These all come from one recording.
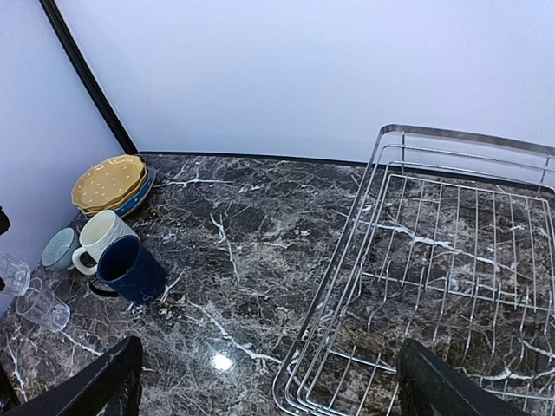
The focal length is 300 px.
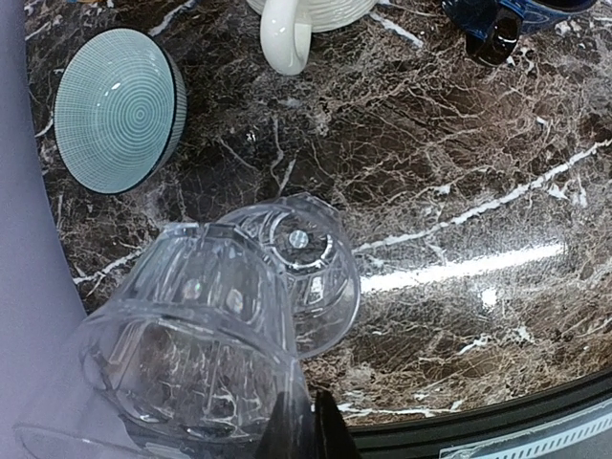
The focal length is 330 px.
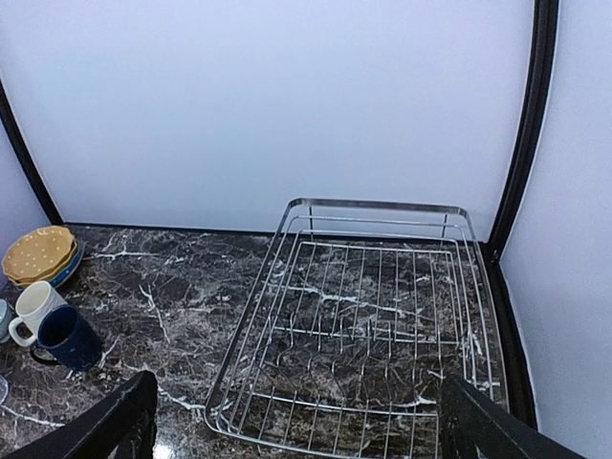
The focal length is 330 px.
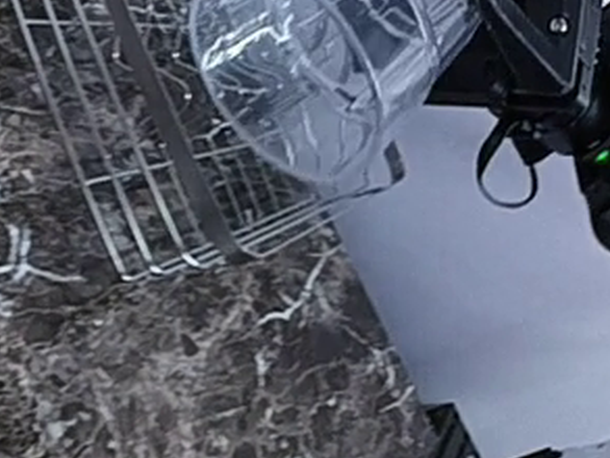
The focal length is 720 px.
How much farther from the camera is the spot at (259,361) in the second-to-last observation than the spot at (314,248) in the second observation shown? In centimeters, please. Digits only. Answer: 22.4
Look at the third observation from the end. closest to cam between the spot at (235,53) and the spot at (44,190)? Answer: spot at (235,53)
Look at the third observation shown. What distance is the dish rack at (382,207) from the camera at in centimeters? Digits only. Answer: 60.9
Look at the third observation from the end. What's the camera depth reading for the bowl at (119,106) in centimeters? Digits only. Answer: 20.9
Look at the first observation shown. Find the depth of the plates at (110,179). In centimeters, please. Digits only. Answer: 65.0
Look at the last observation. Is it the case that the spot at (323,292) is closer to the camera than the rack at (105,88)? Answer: No
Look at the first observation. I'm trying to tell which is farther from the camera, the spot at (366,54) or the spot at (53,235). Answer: spot at (53,235)
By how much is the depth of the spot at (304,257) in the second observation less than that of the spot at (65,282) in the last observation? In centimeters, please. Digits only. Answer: 17.6
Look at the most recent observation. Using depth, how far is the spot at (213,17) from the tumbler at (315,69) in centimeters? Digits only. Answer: 3.7
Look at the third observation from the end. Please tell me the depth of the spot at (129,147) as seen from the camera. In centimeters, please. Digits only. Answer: 21.6
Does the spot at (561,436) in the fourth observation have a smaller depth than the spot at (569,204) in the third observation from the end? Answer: No
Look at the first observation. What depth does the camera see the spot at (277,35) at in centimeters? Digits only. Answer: 44.2
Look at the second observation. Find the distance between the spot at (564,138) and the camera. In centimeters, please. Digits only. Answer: 18.3
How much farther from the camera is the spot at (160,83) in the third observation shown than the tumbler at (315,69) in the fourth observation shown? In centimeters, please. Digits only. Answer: 31.2
